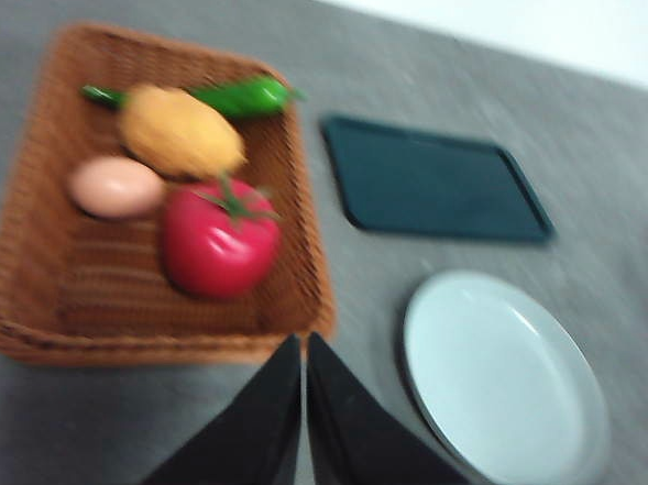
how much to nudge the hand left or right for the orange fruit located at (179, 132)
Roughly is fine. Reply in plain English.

Centering the tool tip on the orange fruit located at (179, 132) calls for a sideways translation of 9 cm to the left.

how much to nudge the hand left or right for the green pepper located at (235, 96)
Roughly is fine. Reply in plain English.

Centering the tool tip on the green pepper located at (235, 96) calls for a sideways translation of 6 cm to the left.

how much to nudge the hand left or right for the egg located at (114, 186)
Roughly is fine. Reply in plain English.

Centering the tool tip on the egg located at (114, 186) calls for a sideways translation of 13 cm to the left.

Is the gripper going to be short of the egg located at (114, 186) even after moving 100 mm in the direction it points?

Yes.

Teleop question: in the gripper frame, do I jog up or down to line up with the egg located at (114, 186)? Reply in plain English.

To aim directly at the egg located at (114, 186), the end effector must shift, in its own frame, down.

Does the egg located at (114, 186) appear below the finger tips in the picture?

No.

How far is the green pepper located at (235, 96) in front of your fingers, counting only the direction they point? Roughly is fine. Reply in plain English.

The axial distance from the jaws to the green pepper located at (235, 96) is 33 cm.

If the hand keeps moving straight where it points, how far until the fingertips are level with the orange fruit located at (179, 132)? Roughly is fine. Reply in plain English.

Along the gripper's pointing direction, the orange fruit located at (179, 132) lies ahead of the fingertips by 26 cm.

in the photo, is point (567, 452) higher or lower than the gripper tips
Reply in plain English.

Point (567, 452) is lower in the photo.

